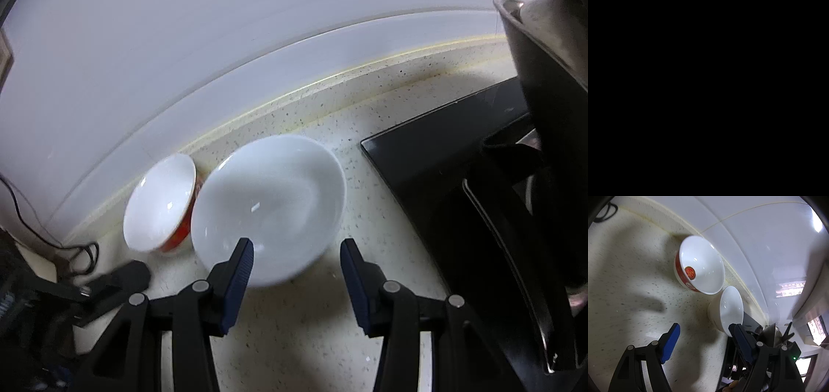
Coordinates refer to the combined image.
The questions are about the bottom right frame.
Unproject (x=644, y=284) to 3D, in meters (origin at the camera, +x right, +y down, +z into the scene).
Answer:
(-0.102, -0.024, 0.122)

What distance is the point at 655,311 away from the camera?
0.441 feet

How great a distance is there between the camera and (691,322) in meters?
0.190

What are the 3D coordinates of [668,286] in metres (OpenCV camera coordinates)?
(-0.071, -0.023, 0.157)

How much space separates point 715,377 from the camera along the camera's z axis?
0.229 m

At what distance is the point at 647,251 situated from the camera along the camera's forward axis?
12.4 centimetres

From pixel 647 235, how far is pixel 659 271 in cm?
8.3

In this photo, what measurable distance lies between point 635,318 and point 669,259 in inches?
4.93

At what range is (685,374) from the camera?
0.502ft

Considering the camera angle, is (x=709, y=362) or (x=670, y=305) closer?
(x=670, y=305)

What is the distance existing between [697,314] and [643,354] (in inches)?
6.12

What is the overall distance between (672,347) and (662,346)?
0.052ft

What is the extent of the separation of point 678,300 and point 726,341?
0.220m

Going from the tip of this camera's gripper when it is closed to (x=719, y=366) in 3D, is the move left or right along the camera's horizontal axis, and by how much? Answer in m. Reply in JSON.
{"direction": "right", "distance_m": 0.043}

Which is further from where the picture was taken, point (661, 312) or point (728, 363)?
point (728, 363)

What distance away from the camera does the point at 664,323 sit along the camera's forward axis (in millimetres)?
144

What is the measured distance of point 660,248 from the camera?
0.465 feet

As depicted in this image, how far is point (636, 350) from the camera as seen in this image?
0.055m

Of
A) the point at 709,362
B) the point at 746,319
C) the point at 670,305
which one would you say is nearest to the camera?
the point at 670,305

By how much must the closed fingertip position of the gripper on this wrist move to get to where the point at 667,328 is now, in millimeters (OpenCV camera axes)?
(-70, 16, 17)

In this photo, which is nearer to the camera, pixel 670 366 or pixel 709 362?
pixel 670 366

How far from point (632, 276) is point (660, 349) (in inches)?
4.62

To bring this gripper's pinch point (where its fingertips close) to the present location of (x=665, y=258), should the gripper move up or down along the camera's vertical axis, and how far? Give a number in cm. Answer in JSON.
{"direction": "up", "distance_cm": 11.2}

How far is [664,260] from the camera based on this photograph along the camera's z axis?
150mm

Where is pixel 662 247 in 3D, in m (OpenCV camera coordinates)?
(-0.088, -0.102, 0.145)

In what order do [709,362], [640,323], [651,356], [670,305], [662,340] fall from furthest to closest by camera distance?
[709,362], [670,305], [640,323], [662,340], [651,356]

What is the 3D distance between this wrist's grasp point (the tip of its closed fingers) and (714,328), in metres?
0.126
